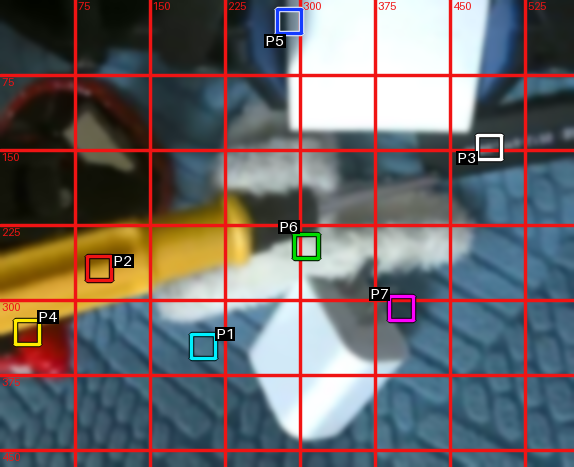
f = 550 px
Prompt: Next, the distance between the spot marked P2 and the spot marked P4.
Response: Approximately 3 cm

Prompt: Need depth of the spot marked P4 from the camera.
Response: Approximately 14 cm

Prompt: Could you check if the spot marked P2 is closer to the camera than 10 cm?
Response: Nope

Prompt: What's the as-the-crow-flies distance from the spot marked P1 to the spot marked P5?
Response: Approximately 13 cm

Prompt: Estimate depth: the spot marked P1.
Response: Approximately 21 cm

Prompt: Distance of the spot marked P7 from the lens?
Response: Approximately 19 cm

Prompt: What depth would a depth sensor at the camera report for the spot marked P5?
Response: Approximately 12 cm

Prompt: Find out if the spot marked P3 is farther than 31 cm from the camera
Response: Nope

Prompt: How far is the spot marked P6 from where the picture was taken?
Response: Approximately 17 cm

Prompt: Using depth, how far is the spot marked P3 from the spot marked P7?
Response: Approximately 6 cm

